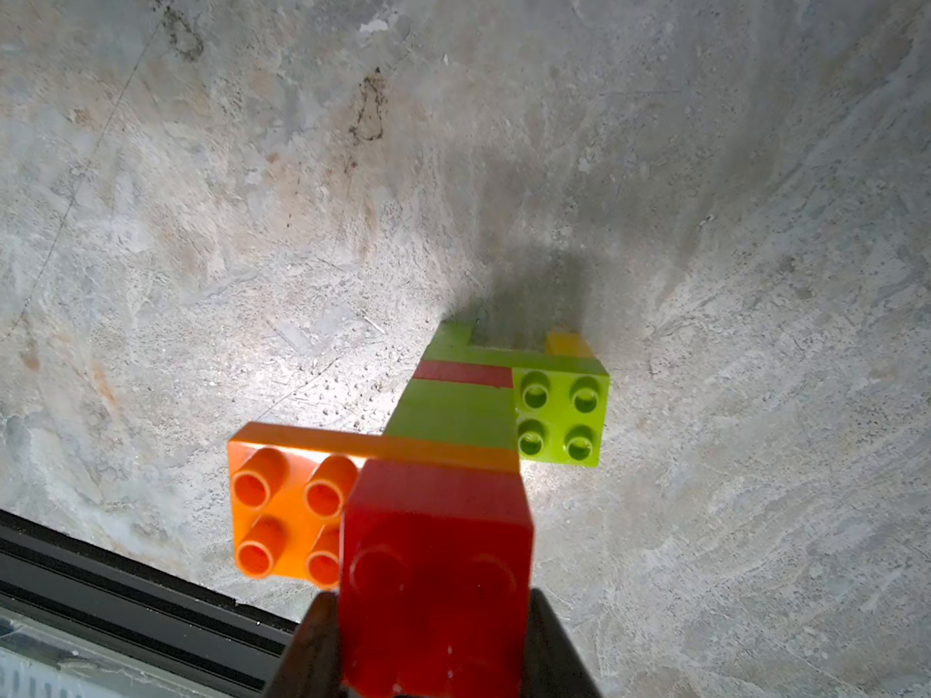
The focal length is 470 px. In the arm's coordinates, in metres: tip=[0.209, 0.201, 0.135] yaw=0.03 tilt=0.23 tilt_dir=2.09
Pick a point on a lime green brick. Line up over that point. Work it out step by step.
Lime green brick: pixel (443, 411)
Going straight down, the gripper lands at: (424, 617)
Gap right in the image ≈ 0.001 m
Gap up in the image ≈ 0.022 m
Image right, in the arm's axes = (cos(yaw), sin(yaw)) = (cos(0.03), sin(0.03)) = (1.000, 0.030)
Image up, in the arm's axes = (-sin(yaw), cos(yaw)) = (-0.030, 1.000)
Move = gap right × image right + gap up × image up = 0.001 × (1.000, 0.030) + 0.022 × (-0.030, 1.000) = (0.000, 0.022) m
Goal = tip + move = (0.209, 0.201) + (0.000, 0.022) = (0.209, 0.223) m
Distance to move = √(0.000² + 0.022²) = 0.022 m
Lined up already (within 0.02 m)? 0.022 ≥ 0.02, so no
